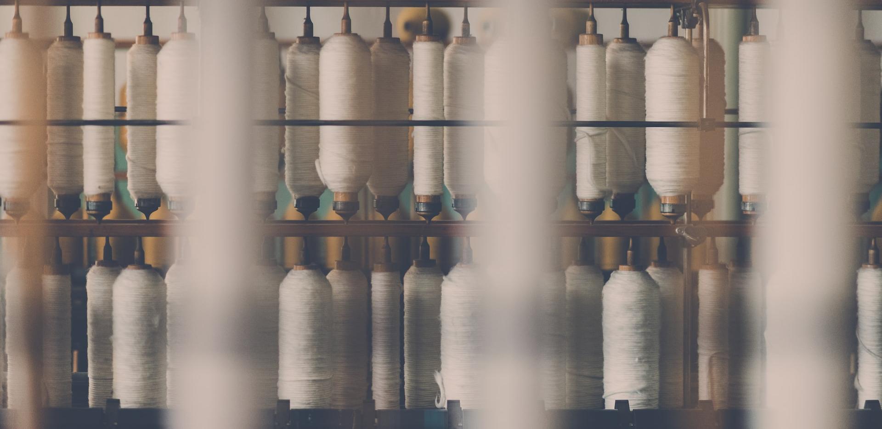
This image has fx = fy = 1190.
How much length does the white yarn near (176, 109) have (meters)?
0.3 m
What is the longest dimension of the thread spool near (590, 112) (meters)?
0.4 m
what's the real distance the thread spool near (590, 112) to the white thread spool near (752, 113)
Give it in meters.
0.3 m
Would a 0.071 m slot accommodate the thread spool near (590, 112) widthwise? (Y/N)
Y
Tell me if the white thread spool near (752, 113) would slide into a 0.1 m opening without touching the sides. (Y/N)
Y
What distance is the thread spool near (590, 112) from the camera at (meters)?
2.1 m
